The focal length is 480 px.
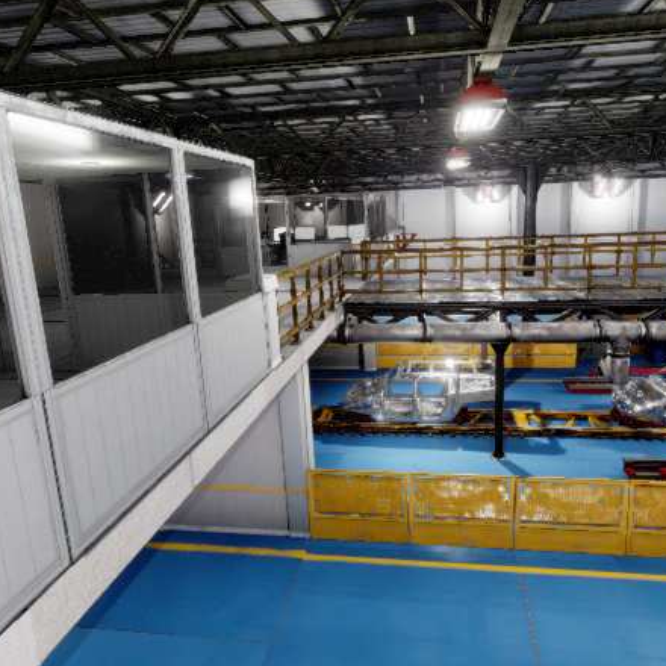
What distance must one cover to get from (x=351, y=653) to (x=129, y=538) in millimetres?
5042

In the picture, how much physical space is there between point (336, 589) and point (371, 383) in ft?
25.1

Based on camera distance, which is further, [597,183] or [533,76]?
[597,183]

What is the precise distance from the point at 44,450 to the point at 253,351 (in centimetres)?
348

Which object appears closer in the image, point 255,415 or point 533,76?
point 255,415

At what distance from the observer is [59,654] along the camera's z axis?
8.07 metres

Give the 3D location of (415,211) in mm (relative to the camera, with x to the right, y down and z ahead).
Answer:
(6066, -8881, 34221)

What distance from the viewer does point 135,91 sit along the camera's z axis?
34.0 ft

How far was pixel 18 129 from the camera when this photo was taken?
3.57 meters

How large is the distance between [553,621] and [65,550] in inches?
292

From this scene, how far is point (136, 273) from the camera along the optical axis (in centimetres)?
2269

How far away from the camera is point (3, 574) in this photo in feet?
9.83

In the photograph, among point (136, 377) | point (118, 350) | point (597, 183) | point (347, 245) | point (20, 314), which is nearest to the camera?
point (20, 314)

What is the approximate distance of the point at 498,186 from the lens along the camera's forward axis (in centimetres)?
3159

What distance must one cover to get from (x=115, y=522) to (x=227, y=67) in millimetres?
4570

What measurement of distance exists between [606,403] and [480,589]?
9.70m

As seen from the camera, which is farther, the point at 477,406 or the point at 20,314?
the point at 477,406

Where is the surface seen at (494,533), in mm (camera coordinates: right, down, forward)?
(3132, 3830, 9320)

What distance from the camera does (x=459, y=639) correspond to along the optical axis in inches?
297

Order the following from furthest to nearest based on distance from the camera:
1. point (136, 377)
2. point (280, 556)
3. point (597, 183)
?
point (597, 183), point (280, 556), point (136, 377)

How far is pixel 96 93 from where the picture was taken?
10147 millimetres

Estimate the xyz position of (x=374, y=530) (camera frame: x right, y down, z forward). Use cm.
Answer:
(87, 390, 985)

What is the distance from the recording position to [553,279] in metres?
14.4
